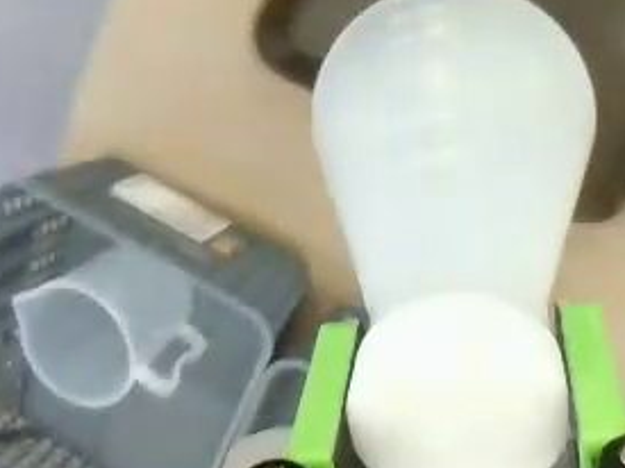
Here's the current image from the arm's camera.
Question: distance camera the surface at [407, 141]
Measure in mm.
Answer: 181 mm.

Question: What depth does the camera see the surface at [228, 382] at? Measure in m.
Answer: 0.678 m.

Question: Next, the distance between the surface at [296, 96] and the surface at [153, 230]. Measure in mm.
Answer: 145 mm.

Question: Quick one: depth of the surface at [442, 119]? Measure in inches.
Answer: 7.2 in.

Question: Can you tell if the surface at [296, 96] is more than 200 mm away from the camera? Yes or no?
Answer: Yes.

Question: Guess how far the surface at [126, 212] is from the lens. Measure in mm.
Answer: 556 mm.

